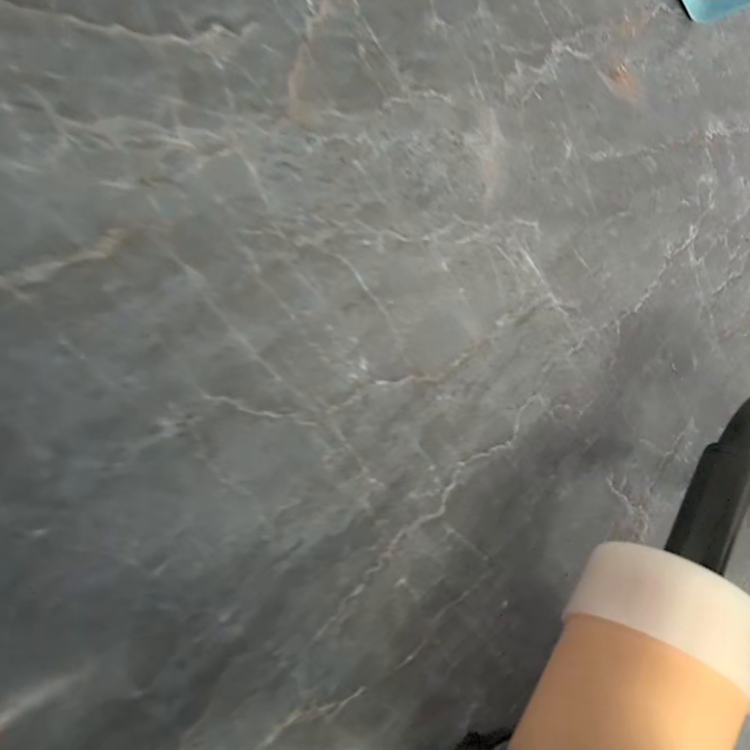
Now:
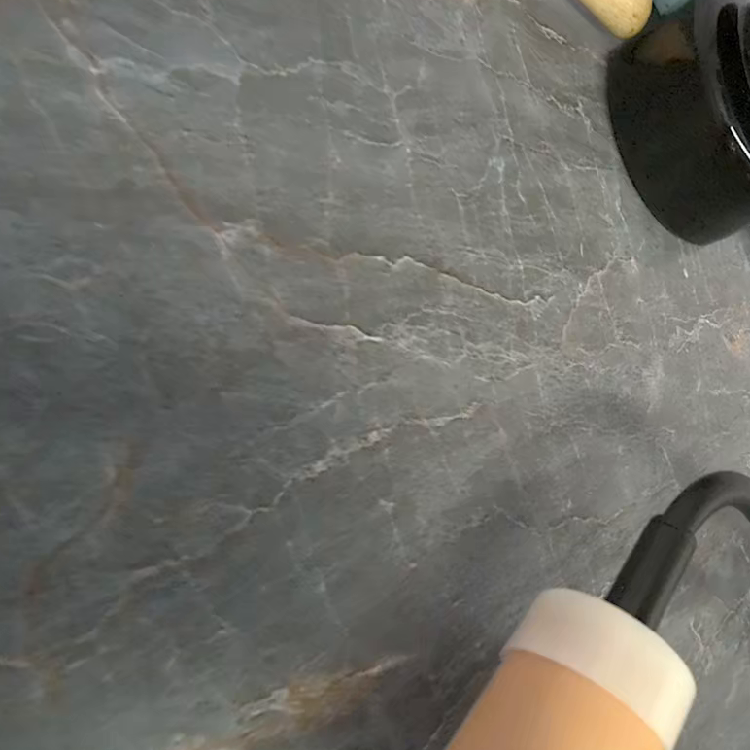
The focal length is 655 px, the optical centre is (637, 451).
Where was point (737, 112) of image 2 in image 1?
out of view
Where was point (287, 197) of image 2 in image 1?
out of view
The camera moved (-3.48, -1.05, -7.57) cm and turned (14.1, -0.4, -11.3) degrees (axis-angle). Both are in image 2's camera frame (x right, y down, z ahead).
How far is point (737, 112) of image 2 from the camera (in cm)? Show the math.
In image 1: out of view, so can't triangulate
Depth by eye ≈ 24.8 cm
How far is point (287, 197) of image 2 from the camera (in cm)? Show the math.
In image 1: out of view, so can't triangulate
Depth by eye ≈ 16.1 cm
